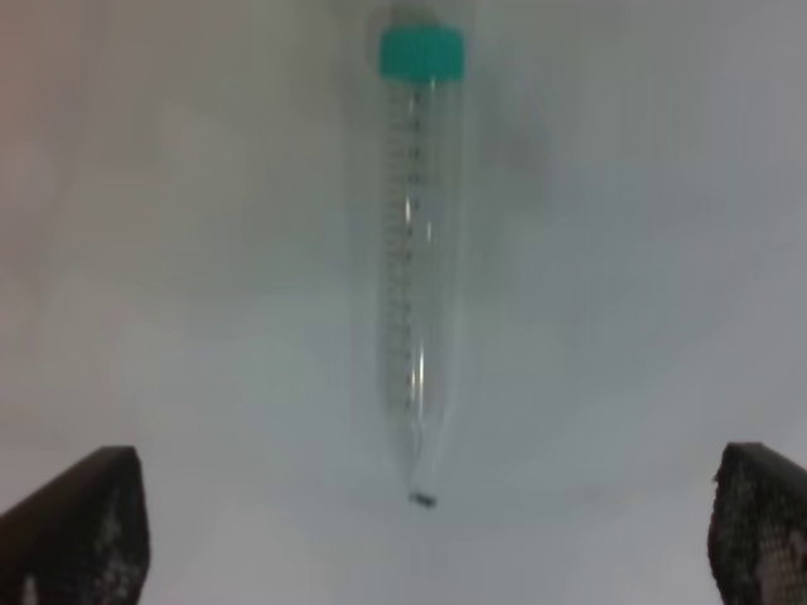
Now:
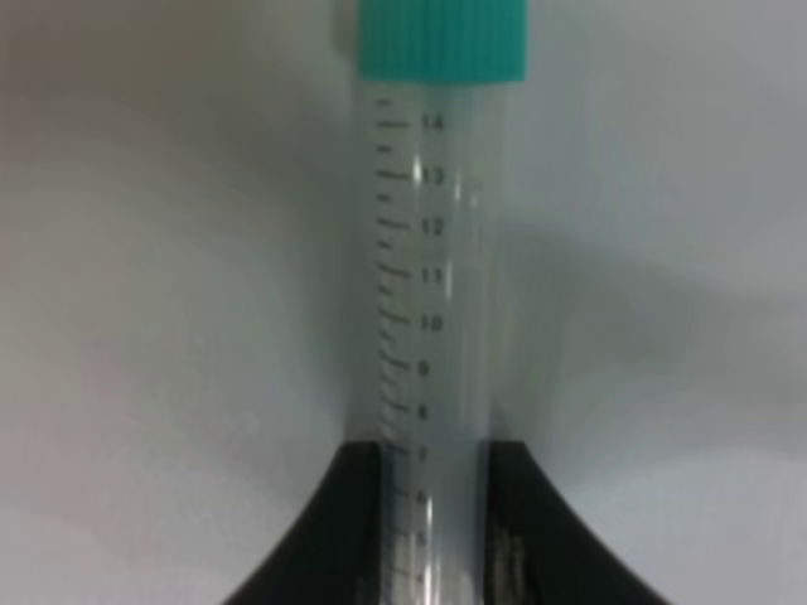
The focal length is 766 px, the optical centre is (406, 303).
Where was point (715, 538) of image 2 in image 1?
[600, 347]
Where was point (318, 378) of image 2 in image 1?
[381, 255]
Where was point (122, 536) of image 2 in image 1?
[273, 345]
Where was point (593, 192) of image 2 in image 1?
[527, 153]
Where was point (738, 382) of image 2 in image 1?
[608, 257]
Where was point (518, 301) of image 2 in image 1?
[489, 213]
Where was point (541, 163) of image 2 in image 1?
[500, 138]
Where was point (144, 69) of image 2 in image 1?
[297, 90]
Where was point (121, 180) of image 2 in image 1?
[282, 147]
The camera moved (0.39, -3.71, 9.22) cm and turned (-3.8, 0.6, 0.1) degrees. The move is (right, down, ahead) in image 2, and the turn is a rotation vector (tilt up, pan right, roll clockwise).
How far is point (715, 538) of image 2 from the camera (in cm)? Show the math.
In image 1: (600, 347)
Lens distortion: small
Corrected for the turn = (600, 347) rotated by (3.8, -0.6, -0.1) degrees = (591, 296)
Parallax in y = 296 - 538 = -242 px
Pixels from centre = 296 - 303 = -7 px
Depth = (focal length * move down - pixels from centre * move ahead) / parallax = (766 * (-3.71) - (-7) * 9.22) / (-242) = (-2841.86 - (-64.54)) / (-242) = -2777.32 / (-242) = 11.5 cm
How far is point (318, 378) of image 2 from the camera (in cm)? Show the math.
In image 1: (381, 255)
Lens distortion: small
Corrected for the turn = (381, 255) rotated by (3.8, -0.6, -0.1) degrees = (373, 204)
Parallax in y = 204 - 378 = -174 px
Pixels from centre = 204 - 303 = -99 px
Depth = (focal length * move down - pixels from centre * move ahead) / parallax = (766 * (-3.71) - (-99) * 9.22) / (-174) = (-2841.86 - (-912.78)) / (-174) = -1929.08 / (-174) = 11.1 cm
